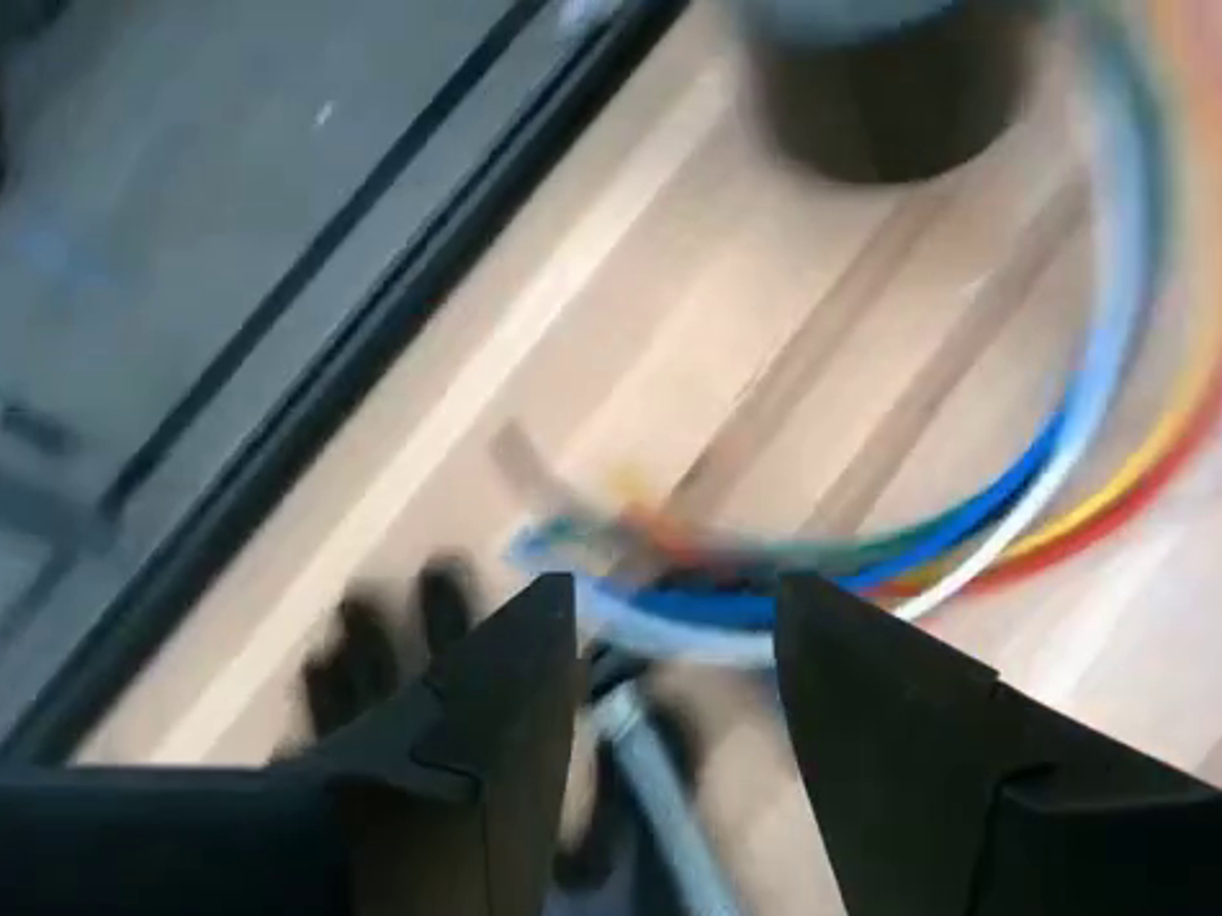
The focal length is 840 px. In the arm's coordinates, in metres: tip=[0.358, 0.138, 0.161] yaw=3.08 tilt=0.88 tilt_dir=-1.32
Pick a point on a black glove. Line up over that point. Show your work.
Black glove: at (379, 652)
Where the gripper would land: (803, 772)
Error right in the image ≈ -0.139 m
Error up in the image ≈ 0.044 m
Image right, in the arm's axes = (cos(yaw), sin(yaw)) = (cos(3.08), sin(3.08)) = (-0.998, 0.062)
Image up, in the arm's axes = (-sin(yaw), cos(yaw)) = (-0.062, -0.998)
Move = error right × image right + error up × image up = -0.139 × (-0.998, 0.062) + 0.044 × (-0.062, -0.998) = (0.136, -0.053) m
Goal = tip + move = (0.358, 0.138) + (0.136, -0.053) = (0.494, 0.085) m
Length of the move = √(0.136² + (-0.053)²) = 0.146 m
Lined up before moving (within 0.02 m)? 0.146 ≥ 0.02, so no
